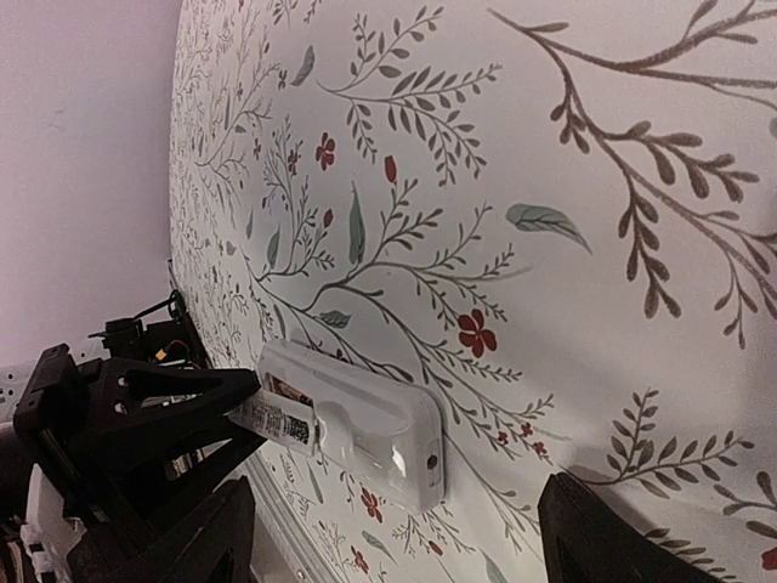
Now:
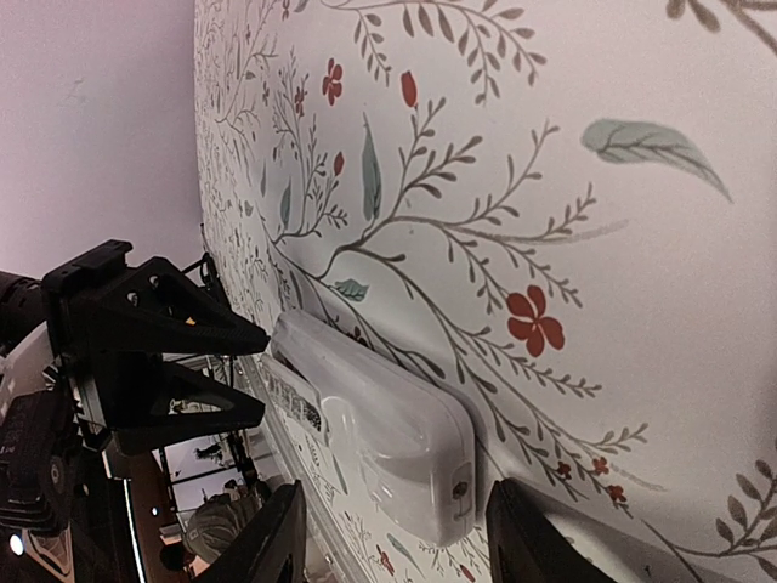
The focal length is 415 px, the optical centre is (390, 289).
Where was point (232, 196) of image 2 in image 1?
[211, 235]
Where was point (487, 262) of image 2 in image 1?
[444, 295]
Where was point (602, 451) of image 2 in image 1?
[527, 418]
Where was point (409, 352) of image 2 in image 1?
[385, 365]
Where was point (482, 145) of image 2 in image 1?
[442, 215]
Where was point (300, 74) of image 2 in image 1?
[294, 139]
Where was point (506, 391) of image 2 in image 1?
[459, 385]
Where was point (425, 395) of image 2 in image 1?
[399, 393]
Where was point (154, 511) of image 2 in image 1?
hidden
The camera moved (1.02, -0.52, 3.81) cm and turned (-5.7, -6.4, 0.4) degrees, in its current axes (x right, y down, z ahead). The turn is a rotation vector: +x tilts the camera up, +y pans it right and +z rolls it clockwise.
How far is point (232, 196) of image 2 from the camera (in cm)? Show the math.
In image 1: (211, 235)
Lens distortion: too large to triangulate
Estimated depth ≈ 33.8 cm
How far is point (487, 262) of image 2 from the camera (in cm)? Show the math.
In image 1: (444, 295)
Lens distortion: small
Without the rotation = (444, 295) rotated by (5.7, 6.4, -0.4) degrees = (492, 253)
Shift in y = 253 − 262 = -9 px, too small to triangulate
Estimated depth ≈ 8.5 cm
